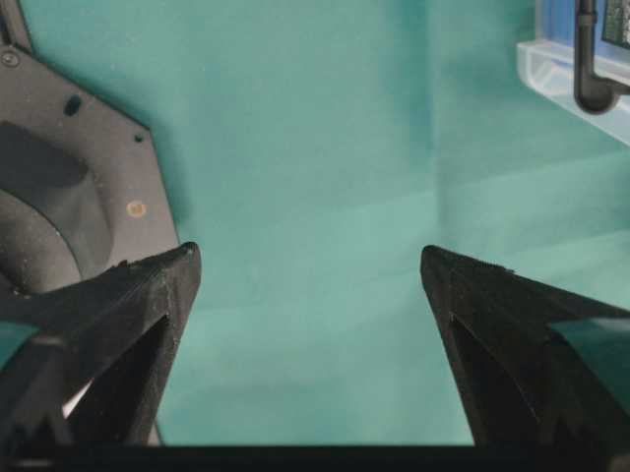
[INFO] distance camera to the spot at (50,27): 35.4 centimetres
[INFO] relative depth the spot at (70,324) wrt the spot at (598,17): -22.0 centimetres
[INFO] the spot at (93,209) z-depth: 39.2 centimetres
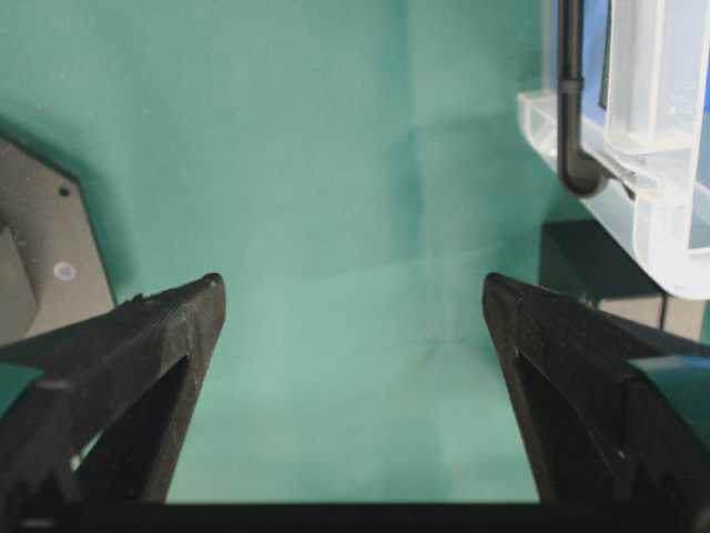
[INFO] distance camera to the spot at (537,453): 13.2 centimetres
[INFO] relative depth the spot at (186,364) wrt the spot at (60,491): 5.2 centimetres
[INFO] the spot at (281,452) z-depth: 48.0 centimetres
